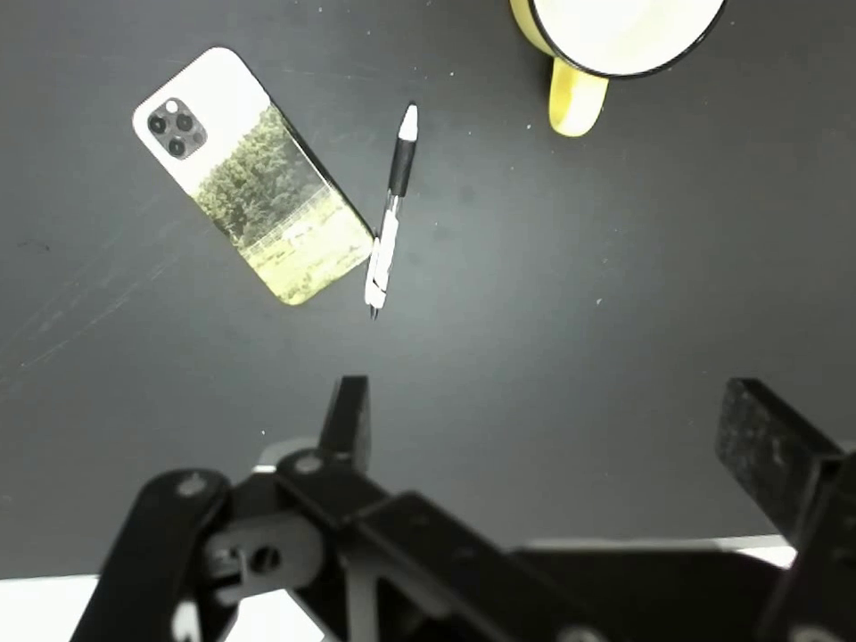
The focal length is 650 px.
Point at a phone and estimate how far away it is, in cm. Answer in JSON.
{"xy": [263, 178], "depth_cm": 39.5}
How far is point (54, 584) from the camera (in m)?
0.535
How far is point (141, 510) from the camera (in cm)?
10.1
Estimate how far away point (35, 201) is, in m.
0.403
